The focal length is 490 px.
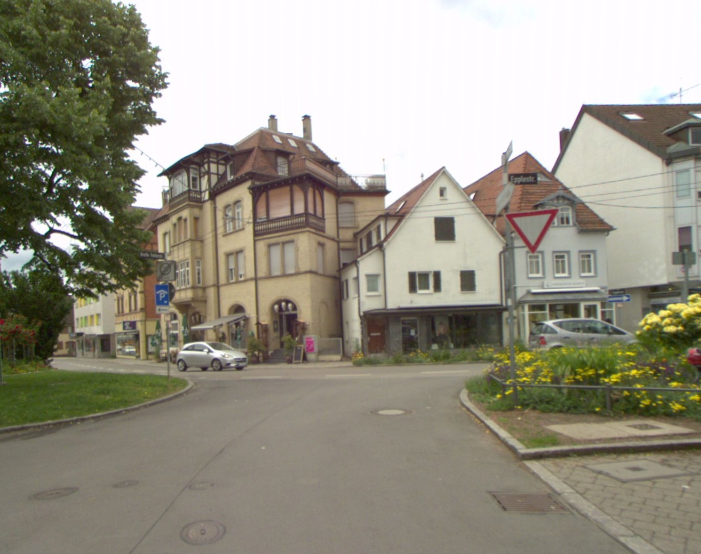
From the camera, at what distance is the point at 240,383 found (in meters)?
14.7

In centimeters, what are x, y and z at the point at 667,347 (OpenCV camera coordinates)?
(596, 141, 1012)

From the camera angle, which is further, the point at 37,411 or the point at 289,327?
the point at 289,327

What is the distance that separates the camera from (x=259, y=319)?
29.6 meters

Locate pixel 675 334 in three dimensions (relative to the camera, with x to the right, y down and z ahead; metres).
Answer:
(6.46, 1.23, 10.74)

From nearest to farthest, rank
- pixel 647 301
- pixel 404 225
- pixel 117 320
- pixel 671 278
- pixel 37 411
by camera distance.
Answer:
pixel 37 411 → pixel 404 225 → pixel 671 278 → pixel 647 301 → pixel 117 320

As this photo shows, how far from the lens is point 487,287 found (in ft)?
90.9

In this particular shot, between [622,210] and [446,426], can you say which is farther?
[622,210]

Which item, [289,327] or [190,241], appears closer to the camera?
[289,327]

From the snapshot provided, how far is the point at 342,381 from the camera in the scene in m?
14.7

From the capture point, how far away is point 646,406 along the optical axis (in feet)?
24.0

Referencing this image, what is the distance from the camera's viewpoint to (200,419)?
8.76m

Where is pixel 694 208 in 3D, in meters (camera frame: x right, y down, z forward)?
(17.89, -3.44, 29.00)

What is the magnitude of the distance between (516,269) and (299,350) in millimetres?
12722

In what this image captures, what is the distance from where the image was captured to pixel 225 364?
21713mm

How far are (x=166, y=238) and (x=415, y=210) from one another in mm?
22664

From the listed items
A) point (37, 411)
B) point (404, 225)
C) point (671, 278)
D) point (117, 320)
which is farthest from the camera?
point (117, 320)

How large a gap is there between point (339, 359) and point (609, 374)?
20.0 metres

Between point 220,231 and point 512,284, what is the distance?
1894 centimetres

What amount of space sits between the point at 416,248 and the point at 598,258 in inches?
411

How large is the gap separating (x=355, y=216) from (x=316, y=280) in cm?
631

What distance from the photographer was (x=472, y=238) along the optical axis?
91.2 feet

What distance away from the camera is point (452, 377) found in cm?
1477
